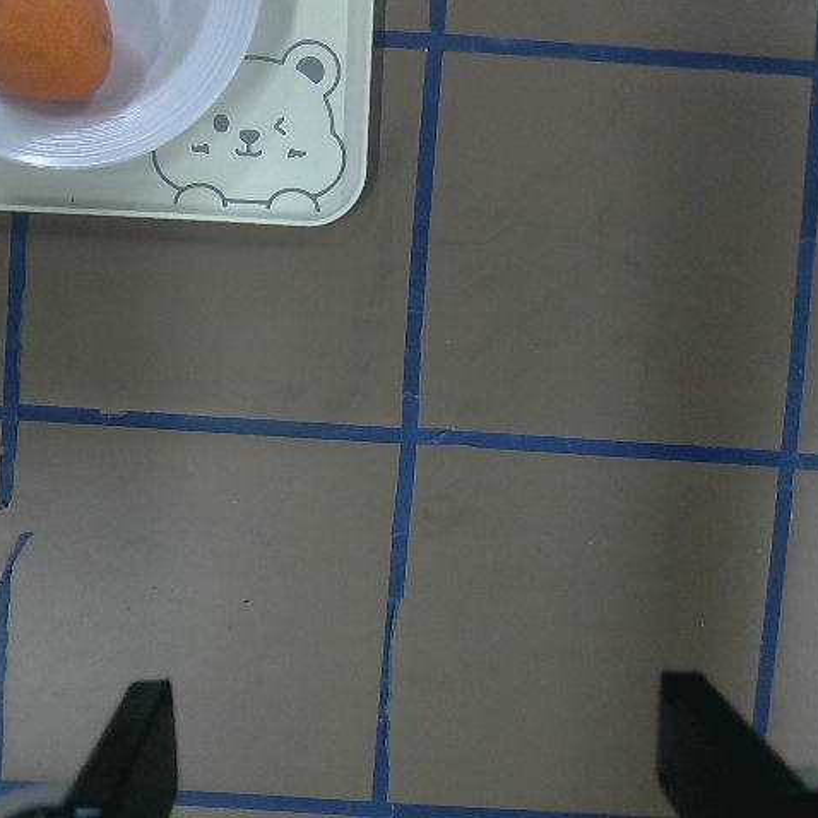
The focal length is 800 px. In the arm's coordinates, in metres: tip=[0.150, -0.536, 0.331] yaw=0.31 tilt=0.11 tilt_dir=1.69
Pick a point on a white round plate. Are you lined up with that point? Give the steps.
White round plate: pixel (180, 47)
Where the gripper would land: (366, 506)
Error right in the picture ≈ -0.103 m
Error up in the picture ≈ 0.276 m
Picture right, in the arm's axes = (cos(yaw), sin(yaw)) = (cos(0.31), sin(0.31)) = (0.952, 0.305)
Picture up, in the arm's axes = (-sin(yaw), cos(yaw)) = (-0.305, 0.952)
Move = error right · picture right + error up · picture up = -0.103 · (0.952, 0.305) + 0.276 · (-0.305, 0.952) = (-0.182, 0.231) m
New position = tip + move = (0.150, -0.536) + (-0.182, 0.231) = (-0.032, -0.305) m
Length of the move = √((-0.182)² + 0.231²) = 0.294 m
Lined up (within 0.02 m)? 0.294 ≥ 0.02, so no
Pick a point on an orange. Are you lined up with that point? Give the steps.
Orange: pixel (35, 47)
Where the gripper would land: (366, 506)
Error right in the picture ≈ -0.170 m
Error up in the picture ≈ 0.254 m
Picture right, in the arm's axes = (cos(yaw), sin(yaw)) = (cos(0.31), sin(0.31)) = (0.952, 0.305)
Picture up, in the arm's axes = (-sin(yaw), cos(yaw)) = (-0.305, 0.952)
Move = error right · picture right + error up · picture up = -0.170 · (0.952, 0.305) + 0.254 · (-0.305, 0.952) = (-0.239, 0.190) m
New position = tip + move = (0.150, -0.536) + (-0.239, 0.190) = (-0.089, -0.346) m
Length of the move = √((-0.239)² + 0.190²) = 0.305 m
Lined up (within 0.02 m)? 0.305 ≥ 0.02, so no
